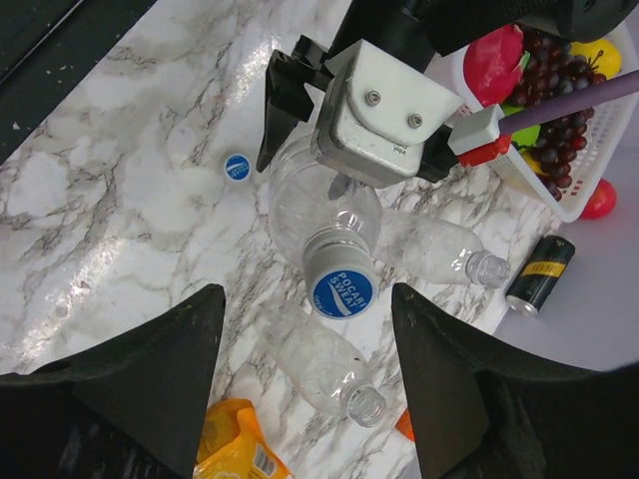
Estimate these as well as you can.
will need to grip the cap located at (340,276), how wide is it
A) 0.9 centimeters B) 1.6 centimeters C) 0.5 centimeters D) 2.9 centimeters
D
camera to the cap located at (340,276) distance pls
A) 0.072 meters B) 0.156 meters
B
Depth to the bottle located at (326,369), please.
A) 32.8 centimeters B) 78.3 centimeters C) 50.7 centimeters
A
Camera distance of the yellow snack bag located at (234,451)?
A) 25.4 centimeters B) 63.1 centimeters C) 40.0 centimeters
C
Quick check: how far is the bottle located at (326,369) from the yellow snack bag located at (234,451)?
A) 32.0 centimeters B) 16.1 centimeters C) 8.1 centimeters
B
